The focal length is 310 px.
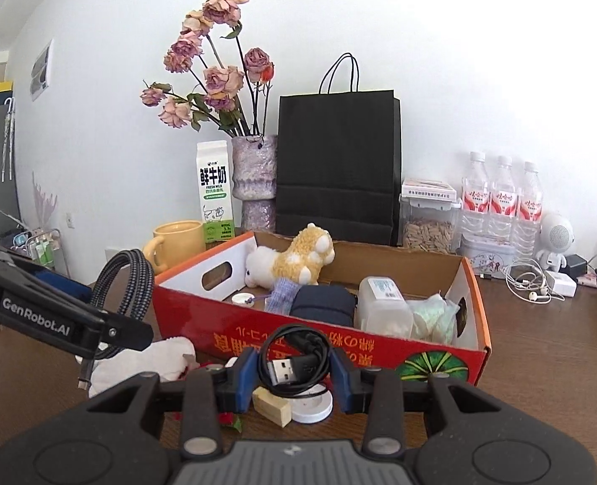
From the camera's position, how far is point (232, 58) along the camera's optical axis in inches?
29.69

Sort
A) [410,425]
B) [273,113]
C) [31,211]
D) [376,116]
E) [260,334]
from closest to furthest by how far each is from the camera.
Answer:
[410,425] < [260,334] < [376,116] < [273,113] < [31,211]

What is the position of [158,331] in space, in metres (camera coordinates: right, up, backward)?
(-0.171, -0.104, -0.342)

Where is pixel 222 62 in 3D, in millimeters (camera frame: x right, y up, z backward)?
(-209, 521, -767)

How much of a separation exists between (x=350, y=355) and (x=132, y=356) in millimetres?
208

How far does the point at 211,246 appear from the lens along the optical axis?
68.4 centimetres

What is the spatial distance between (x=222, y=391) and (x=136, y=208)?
1.166 m

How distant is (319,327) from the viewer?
9.07 inches

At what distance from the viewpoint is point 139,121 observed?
970mm

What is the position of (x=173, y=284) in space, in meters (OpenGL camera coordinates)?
(-0.143, -0.046, -0.337)

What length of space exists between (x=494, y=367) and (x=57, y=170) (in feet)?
6.555

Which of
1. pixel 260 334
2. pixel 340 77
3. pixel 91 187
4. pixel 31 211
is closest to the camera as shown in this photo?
pixel 260 334

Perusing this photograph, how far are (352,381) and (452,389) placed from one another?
0.113 ft

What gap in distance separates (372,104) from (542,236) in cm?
43.8

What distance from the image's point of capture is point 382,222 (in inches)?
23.21

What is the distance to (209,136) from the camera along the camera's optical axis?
0.854 metres

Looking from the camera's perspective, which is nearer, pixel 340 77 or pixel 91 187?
pixel 340 77

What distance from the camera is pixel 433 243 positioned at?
1.805 feet

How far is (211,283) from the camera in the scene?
0.411 m

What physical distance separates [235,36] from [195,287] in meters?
0.454

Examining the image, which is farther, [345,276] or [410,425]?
[345,276]

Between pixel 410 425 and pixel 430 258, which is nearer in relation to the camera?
pixel 410 425

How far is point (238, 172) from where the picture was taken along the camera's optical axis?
0.693 metres
